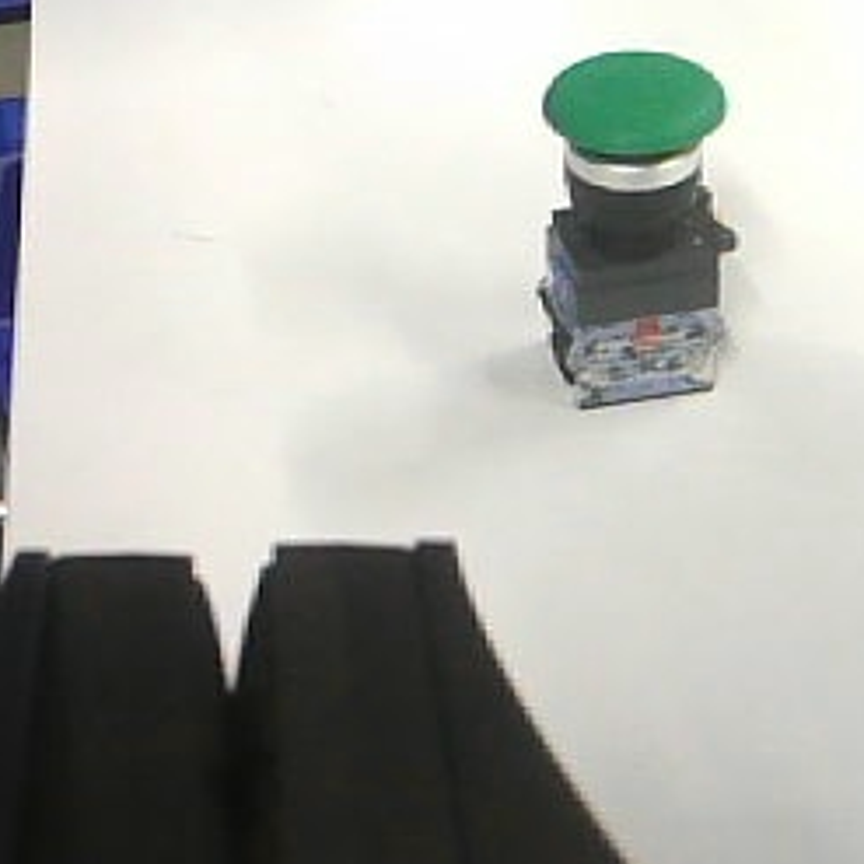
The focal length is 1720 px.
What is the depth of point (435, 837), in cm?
8.2
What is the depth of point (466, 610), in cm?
10.1
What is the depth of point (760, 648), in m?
0.331
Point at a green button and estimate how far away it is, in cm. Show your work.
Position in the image: (613, 103)
Opposite edges: (543, 104), (725, 104)
Apparent size = 725 - 543 = 182 px
Real size ≈ 3.8 cm
Distance = focal length * real size / apparent size = 1720 * 3.8 / 182 = 35.9 cm
